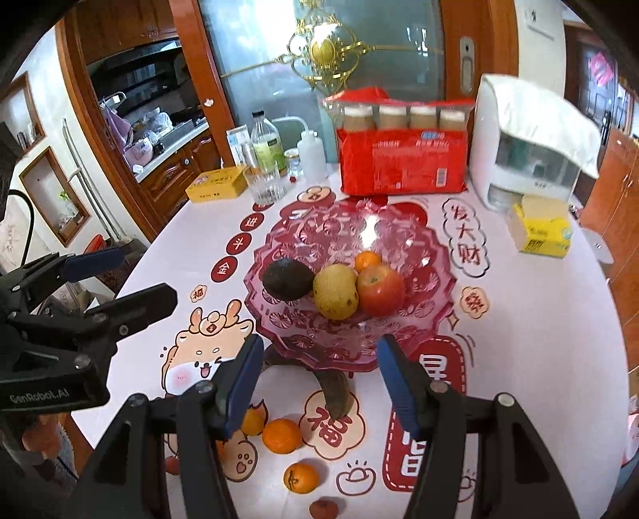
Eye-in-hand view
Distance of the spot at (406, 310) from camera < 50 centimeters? Yes.
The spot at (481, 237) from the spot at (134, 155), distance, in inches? 64.1 inches.
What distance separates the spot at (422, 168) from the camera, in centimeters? 44.1 centimeters.
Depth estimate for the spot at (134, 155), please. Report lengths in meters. 0.979 meters.
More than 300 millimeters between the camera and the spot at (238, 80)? Yes.
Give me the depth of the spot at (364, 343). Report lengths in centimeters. 28.0 centimeters.
